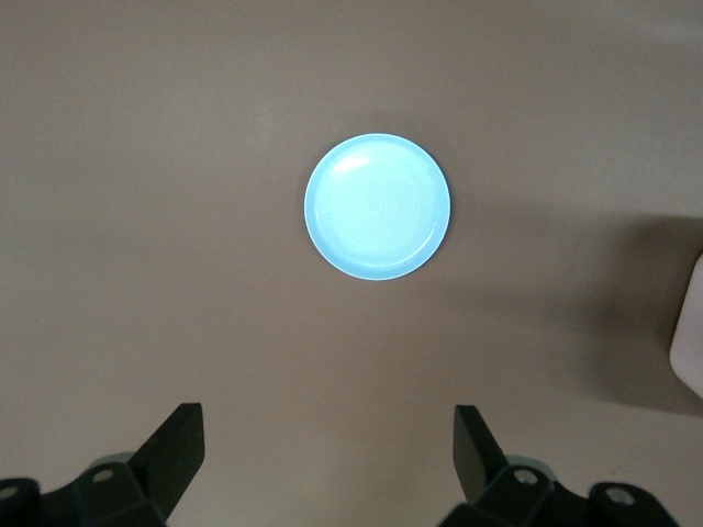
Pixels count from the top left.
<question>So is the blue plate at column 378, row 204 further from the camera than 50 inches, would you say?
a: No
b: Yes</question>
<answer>a</answer>
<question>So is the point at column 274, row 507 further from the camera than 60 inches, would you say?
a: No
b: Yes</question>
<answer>a</answer>
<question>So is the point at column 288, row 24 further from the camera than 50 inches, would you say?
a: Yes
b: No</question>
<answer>b</answer>
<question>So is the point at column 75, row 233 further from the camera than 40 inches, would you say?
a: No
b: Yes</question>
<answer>a</answer>
